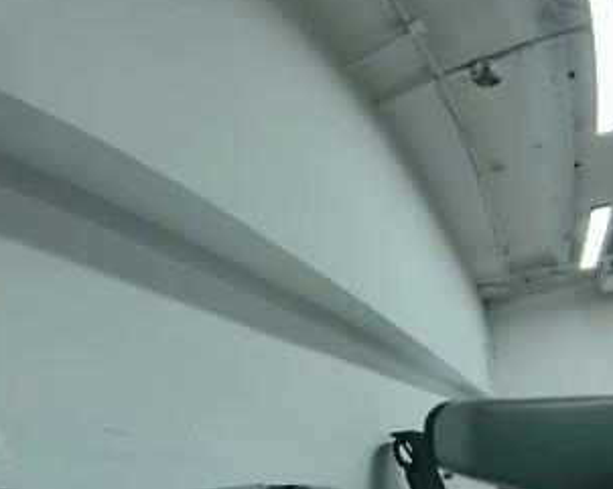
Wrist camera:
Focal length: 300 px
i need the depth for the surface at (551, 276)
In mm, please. I'd say 3682 mm.
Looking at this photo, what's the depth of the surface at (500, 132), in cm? Maybe 243.5 cm.
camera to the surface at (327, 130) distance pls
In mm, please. Around 1251 mm.
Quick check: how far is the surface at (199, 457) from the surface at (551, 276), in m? About 4.817 m.
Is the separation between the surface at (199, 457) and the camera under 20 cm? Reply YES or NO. NO
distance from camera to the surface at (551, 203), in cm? It's roughly 291.9 cm from the lens.
